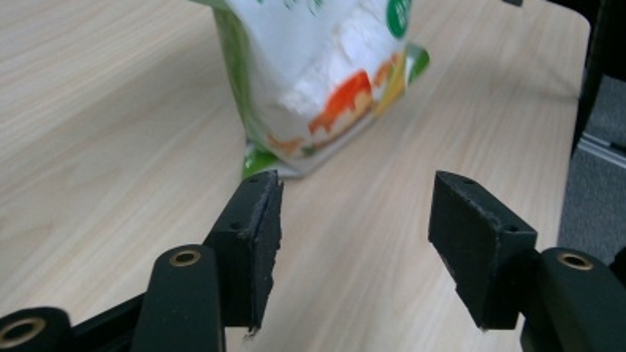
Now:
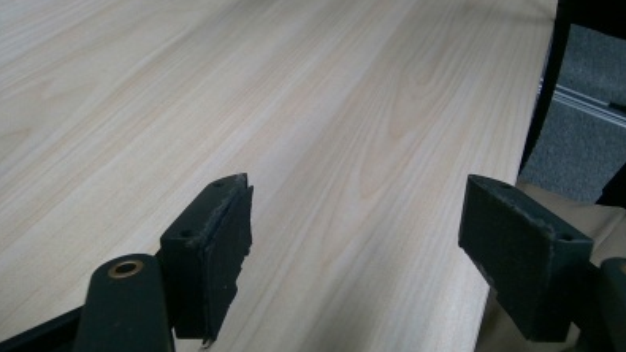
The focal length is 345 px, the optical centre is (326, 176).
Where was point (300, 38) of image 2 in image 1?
hidden
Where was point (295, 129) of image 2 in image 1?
[325, 230]
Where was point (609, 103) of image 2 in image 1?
[610, 143]
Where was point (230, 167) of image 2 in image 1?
hidden
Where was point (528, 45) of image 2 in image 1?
[554, 131]
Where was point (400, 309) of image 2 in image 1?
out of view
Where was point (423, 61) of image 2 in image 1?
[451, 149]
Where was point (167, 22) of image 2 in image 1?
[193, 99]
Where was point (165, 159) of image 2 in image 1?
hidden
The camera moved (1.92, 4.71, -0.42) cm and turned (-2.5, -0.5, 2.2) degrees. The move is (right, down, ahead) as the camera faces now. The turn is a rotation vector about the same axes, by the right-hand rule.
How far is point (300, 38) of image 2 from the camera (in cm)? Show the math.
Match in image 1: hidden, so can't triangulate
Estimated depth ≈ 23.7 cm
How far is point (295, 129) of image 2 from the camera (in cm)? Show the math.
Match in image 1: (325, 230)
Lens distortion: small
Without the rotation = (325, 230) rotated by (2.5, 0.5, -2.2) degrees = (330, 215)
Shift in y = 215 - 129 = 86 px
Pixels from centre = 215 - 176 = 39 px
Depth = (focal length × move down - pixels from centre × move ahead) / shift = (345 × 4.71 - 39 × (-0.42)) / 86 = (1624.95 - (-16.38)) / 86 = 1641.33 / 86 = 19.1 cm
